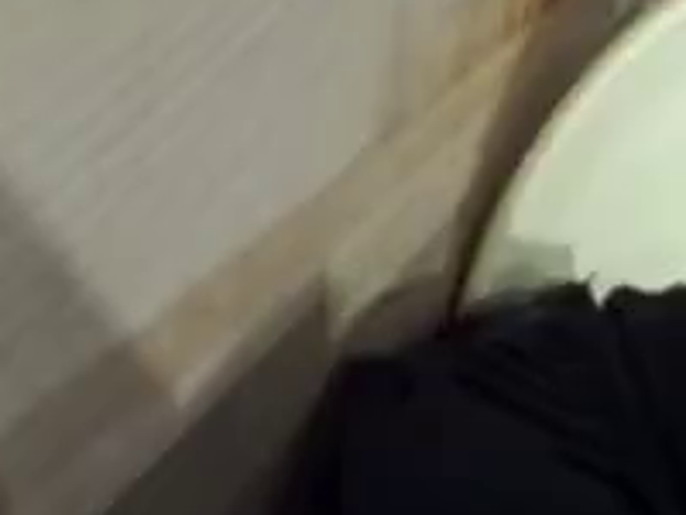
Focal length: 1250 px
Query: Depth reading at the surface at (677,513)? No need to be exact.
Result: 13 cm
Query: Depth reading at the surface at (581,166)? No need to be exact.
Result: 21 cm
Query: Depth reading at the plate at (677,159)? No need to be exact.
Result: 22 cm
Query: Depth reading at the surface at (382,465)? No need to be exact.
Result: 14 cm
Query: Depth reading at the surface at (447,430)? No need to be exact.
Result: 15 cm
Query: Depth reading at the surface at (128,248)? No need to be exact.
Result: 10 cm
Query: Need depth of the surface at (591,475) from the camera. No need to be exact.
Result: 14 cm
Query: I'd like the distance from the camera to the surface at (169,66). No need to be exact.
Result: 10 cm
